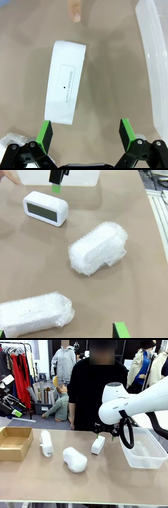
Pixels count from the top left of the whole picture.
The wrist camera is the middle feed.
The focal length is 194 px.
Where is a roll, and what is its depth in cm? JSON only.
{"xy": [27, 315], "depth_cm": 37.1}
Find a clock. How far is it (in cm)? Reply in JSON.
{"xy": [45, 208], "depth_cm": 54.0}
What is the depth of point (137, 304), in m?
0.452
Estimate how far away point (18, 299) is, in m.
0.474
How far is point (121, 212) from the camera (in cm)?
60.4
